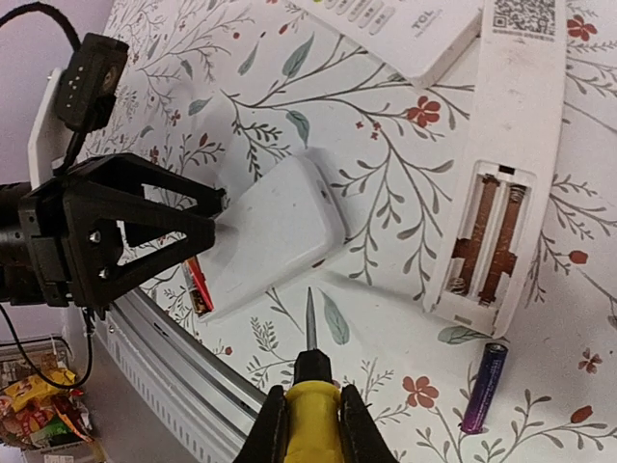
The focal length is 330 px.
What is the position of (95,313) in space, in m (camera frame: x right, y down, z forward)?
(-0.311, 0.121, 0.399)

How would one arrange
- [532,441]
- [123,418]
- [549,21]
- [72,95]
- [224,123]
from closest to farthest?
[549,21] → [532,441] → [72,95] → [224,123] → [123,418]

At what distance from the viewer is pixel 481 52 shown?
103 millimetres

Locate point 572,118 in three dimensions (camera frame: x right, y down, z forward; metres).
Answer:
(0.106, -0.045, 0.099)

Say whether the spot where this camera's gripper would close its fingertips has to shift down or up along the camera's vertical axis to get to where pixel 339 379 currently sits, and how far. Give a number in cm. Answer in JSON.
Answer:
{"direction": "down", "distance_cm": 2.9}

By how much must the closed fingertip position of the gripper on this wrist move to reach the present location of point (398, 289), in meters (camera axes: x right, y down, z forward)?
(0.039, -0.025, 0.054)

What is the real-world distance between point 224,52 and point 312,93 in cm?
10.2

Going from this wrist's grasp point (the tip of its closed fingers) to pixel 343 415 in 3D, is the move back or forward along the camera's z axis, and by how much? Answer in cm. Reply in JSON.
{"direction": "back", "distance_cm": 1.9}

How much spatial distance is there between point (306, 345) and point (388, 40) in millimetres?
164

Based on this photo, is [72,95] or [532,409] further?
[72,95]

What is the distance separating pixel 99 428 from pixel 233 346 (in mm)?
545

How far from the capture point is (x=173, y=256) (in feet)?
0.54

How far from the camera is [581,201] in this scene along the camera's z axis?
3.90 inches

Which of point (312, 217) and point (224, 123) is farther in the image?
point (224, 123)

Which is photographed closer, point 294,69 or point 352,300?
point 352,300

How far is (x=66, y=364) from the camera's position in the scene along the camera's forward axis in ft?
1.85

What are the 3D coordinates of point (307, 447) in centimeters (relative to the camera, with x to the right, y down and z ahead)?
(-0.1, 4.8, 6.3)

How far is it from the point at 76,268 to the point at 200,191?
0.10 m

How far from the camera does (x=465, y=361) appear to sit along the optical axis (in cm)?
12.7

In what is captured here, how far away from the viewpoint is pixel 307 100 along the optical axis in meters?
0.18

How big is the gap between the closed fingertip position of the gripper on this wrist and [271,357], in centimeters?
10.8

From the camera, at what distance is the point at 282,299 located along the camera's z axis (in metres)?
0.19

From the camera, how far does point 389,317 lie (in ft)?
0.49

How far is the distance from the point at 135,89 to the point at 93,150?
152 millimetres

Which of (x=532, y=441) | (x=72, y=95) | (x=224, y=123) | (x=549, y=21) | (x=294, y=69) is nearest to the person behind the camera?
(x=549, y=21)

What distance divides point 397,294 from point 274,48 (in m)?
0.17

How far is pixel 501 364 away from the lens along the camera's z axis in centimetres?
11.2
